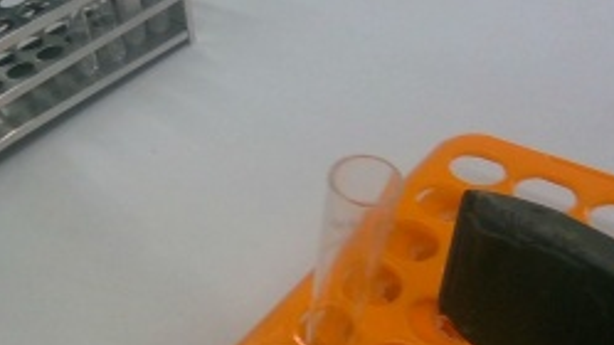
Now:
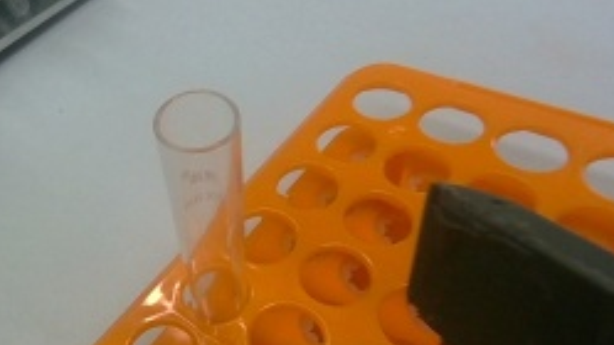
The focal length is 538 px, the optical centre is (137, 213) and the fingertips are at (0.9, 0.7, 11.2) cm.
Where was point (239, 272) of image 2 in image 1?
[353, 311]
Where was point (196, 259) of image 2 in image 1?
[315, 297]
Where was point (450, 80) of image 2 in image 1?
[541, 153]
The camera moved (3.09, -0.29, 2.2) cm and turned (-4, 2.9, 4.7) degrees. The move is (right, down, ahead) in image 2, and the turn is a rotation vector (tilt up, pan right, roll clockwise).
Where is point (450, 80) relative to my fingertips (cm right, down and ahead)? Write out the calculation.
Match in image 1: (541, 153)
Lens distortion: small
With the camera's turn undone = (541, 153) rotated by (4, -2.9, -4.7) degrees = (497, 86)
Shift in x = 497 - 450 = 47 px
Pixels from centre = 497 - 137 = 360 px
Depth = (focal length · move right - pixels from centre · move ahead) / shift = (538 · 3.09 - 360 · 2.2) / 47 = (1662.42 - 792) / 47 = 870.42 / 47 = 18.5 cm
Right of the camera ≈ 10.9 cm
Down from the camera ≈ -4.7 cm
Offset = (right, down, depth) - fingertips = (10.9, -4.7, 18.5) - (0.9, 0.7, 11.2) = (10.0, -5.4, 7.3) cm
If I closed now, would that point be between the fingertips? no
